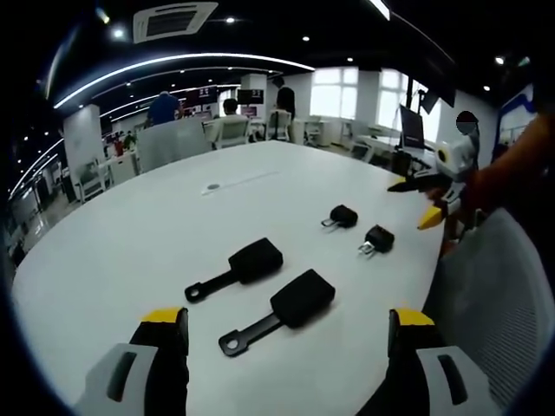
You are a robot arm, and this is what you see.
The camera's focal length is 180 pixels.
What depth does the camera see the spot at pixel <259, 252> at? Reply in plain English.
Roughly 267 mm.
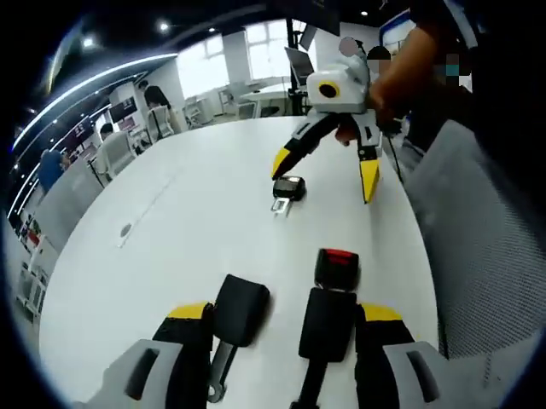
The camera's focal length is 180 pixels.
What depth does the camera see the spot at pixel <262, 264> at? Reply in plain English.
Roughly 239 mm.
